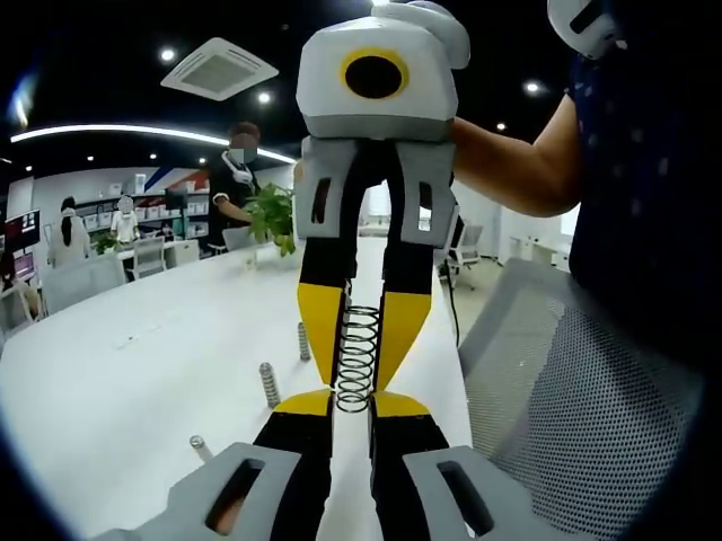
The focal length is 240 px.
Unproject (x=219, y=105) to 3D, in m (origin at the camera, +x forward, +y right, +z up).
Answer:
(2.592, -2.214, 2.819)

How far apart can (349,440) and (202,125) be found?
4892mm

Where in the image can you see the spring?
(358,355)

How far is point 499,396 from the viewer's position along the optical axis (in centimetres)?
23.3

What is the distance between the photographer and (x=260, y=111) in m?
3.085

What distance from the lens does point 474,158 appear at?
0.689 ft

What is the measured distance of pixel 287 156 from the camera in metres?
4.785

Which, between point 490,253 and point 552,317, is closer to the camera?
point 552,317

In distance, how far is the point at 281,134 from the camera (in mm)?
3999

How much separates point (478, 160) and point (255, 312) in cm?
48.9

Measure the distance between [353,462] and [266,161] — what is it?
241.93 inches

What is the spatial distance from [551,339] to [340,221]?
25.4 centimetres

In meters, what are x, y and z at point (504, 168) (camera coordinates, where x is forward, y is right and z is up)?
(0.211, 0.168, 0.127)

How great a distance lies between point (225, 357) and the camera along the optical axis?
31.1 centimetres

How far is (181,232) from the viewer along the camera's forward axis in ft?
11.137

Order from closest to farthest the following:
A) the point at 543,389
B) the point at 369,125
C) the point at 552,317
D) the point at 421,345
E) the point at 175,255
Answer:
1. the point at 369,125
2. the point at 543,389
3. the point at 552,317
4. the point at 421,345
5. the point at 175,255

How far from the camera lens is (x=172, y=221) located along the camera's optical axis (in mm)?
3316

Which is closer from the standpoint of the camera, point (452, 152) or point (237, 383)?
point (452, 152)
